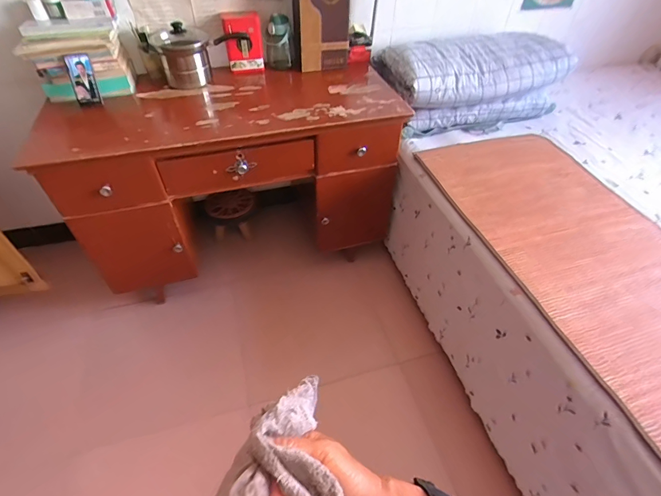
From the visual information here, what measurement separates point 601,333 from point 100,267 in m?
1.578

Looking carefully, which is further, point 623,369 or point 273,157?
point 273,157

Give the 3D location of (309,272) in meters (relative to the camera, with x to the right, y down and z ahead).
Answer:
(-0.102, 0.121, 1.803)

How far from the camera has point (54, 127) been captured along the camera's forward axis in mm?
1314

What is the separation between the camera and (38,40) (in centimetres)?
114.1

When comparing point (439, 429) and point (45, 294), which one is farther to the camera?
point (45, 294)

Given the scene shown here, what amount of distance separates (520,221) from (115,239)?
135.7cm

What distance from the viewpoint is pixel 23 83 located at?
5.394 ft

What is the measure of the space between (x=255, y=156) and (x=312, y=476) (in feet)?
3.692

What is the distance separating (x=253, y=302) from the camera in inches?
71.21

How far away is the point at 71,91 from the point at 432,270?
139.4 cm

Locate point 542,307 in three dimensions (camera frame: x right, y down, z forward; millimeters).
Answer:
(534, 151, 933)

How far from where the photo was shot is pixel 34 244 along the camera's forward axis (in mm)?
1734

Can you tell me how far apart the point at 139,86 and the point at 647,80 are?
1.774m

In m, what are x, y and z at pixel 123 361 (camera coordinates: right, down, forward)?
(-0.930, 0.508, 1.661)

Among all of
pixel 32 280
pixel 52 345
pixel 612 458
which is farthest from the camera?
pixel 52 345

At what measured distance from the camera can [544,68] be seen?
4.437 feet

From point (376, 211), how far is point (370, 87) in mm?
511

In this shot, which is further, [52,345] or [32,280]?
[52,345]

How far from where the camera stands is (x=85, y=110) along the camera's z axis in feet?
4.183

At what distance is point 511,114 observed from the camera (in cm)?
149.2

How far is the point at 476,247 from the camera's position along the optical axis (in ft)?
3.601

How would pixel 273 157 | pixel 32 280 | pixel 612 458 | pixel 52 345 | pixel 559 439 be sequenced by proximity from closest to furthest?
1. pixel 612 458
2. pixel 559 439
3. pixel 273 157
4. pixel 32 280
5. pixel 52 345
